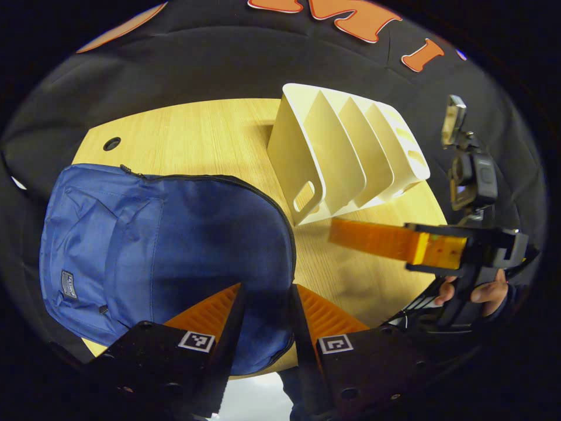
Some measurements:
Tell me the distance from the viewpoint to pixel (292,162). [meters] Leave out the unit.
0.314
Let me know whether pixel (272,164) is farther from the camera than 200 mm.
yes
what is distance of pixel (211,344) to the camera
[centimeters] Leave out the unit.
5.8
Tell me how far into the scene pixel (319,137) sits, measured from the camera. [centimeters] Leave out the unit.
35.1
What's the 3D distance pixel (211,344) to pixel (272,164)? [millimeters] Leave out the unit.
398
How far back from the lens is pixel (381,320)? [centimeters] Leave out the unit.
30.5
